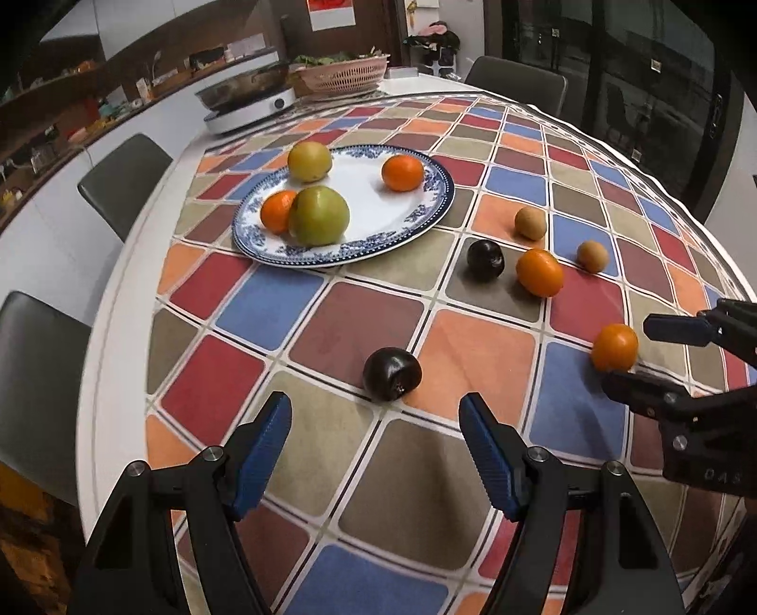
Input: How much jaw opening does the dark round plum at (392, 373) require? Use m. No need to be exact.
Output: It's about 0.03 metres across.
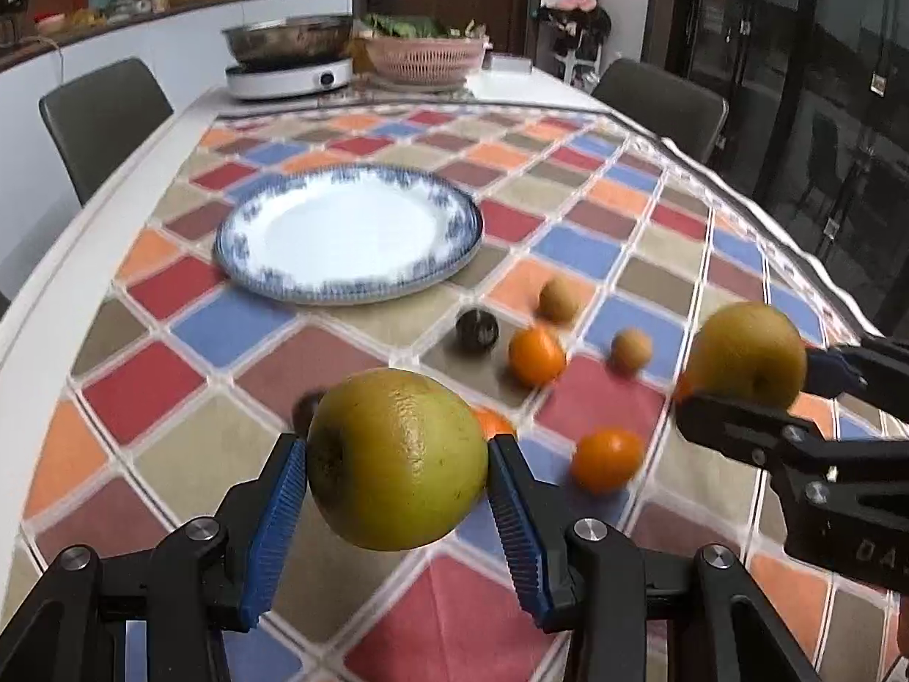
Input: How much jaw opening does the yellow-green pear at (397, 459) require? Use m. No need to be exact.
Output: It's about 0.04 metres across.
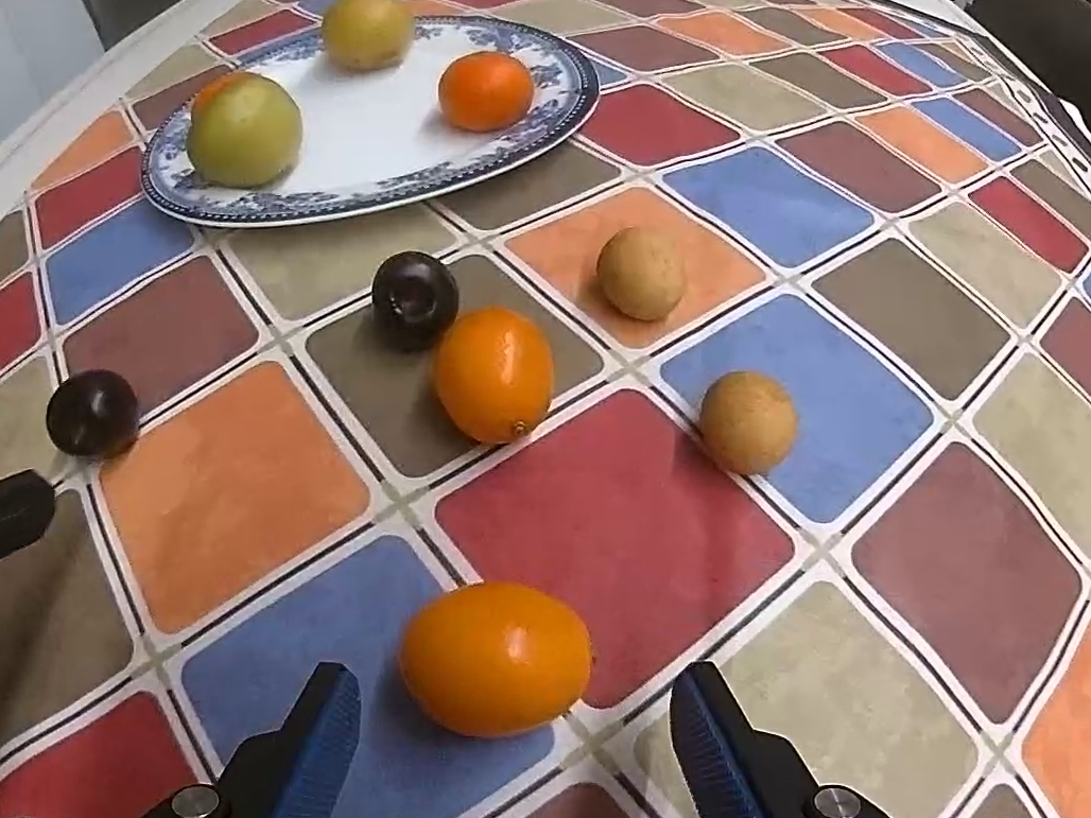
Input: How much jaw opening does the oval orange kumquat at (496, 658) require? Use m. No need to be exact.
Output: It's about 0.04 metres across.
